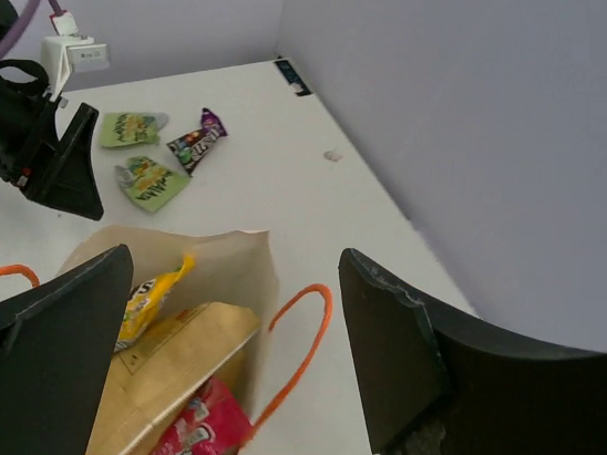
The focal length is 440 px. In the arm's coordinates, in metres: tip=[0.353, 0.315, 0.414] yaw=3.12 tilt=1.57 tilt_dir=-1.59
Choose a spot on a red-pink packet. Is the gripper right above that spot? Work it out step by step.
Red-pink packet: pixel (195, 431)
Where the gripper would land: (200, 391)
Error right in the picture ≈ -0.001 m
Error up in the picture ≈ -0.025 m
Picture right, in the arm's axes = (cos(yaw), sin(yaw)) = (cos(3.12), sin(3.12)) = (-1.000, 0.022)
Picture up, in the arm's axes = (-sin(yaw), cos(yaw)) = (-0.022, -1.000)
Move = error right × picture right + error up × picture up = -0.001 × (-1.000, 0.022) + (-0.025) × (-0.022, -1.000) = (0.002, 0.025) m
Target = tip + move = (0.353, 0.315) + (0.002, 0.025) = (0.355, 0.340) m
Distance to move = √(0.002² + 0.025²) = 0.025 m
Lined up (within 0.02 m)? 0.025 ≥ 0.02, so no
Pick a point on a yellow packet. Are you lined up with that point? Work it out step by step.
Yellow packet: pixel (151, 298)
Where the gripper would land: (200, 391)
Error right in the picture ≈ -0.038 m
Error up in the picture ≈ 0.061 m
Picture right, in the arm's axes = (cos(yaw), sin(yaw)) = (cos(3.12), sin(3.12)) = (-1.000, 0.022)
Picture up, in the arm's axes = (-sin(yaw), cos(yaw)) = (-0.022, -1.000)
Move = error right × picture right + error up × picture up = -0.038 × (-1.000, 0.022) + 0.061 × (-0.022, -1.000) = (0.037, -0.062) m
Target = tip + move = (0.353, 0.315) + (0.037, -0.062) = (0.390, 0.253) m
Distance to move = √(0.037² + (-0.062)²) = 0.072 m
Lined up (within 0.02 m)? 0.072 ≥ 0.02, so no
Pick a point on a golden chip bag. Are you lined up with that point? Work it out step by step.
Golden chip bag: pixel (175, 364)
Where the gripper would land: (200, 391)
Error right in the picture ≈ -0.016 m
Error up in the picture ≈ 0.020 m
Picture right, in the arm's axes = (cos(yaw), sin(yaw)) = (cos(3.12), sin(3.12)) = (-1.000, 0.022)
Picture up, in the arm's axes = (-sin(yaw), cos(yaw)) = (-0.022, -1.000)
Move = error right × picture right + error up × picture up = -0.016 × (-1.000, 0.022) + 0.020 × (-0.022, -1.000) = (0.016, -0.020) m
Target = tip + move = (0.353, 0.315) + (0.016, -0.020) = (0.369, 0.295) m
Distance to move = √(0.016² + (-0.020)²) = 0.026 m
Lined up (within 0.02 m)? 0.026 ≥ 0.02, so no
